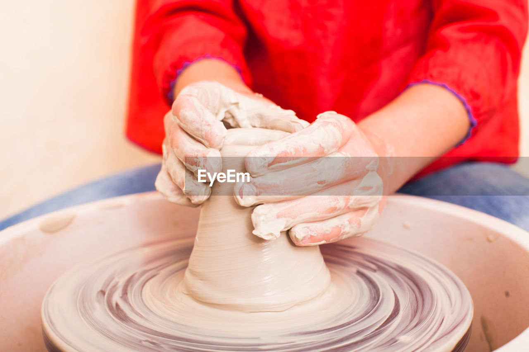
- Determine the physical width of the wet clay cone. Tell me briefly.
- Around 9.6 cm, I'd say.
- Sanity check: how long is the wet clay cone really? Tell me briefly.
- I'd guess 13.5 cm.
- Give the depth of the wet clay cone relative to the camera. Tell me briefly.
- 49.8 cm from the camera.
